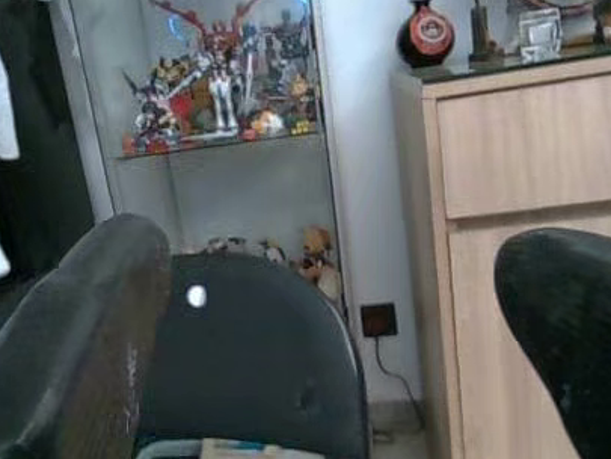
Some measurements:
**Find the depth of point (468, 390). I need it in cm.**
Roughly 88.4 cm

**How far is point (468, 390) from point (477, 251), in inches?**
Roughly 8.2 in

